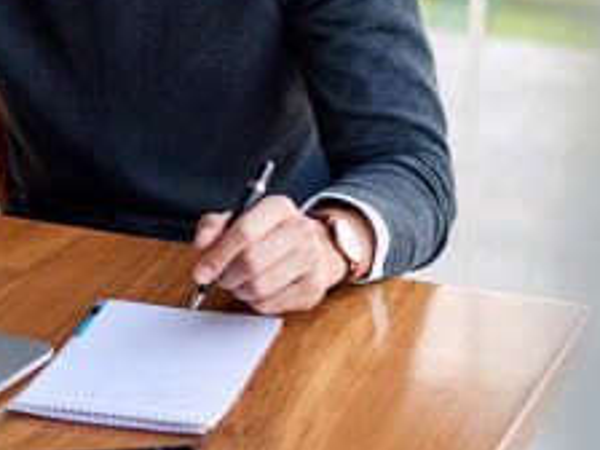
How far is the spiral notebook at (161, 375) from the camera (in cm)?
119.1
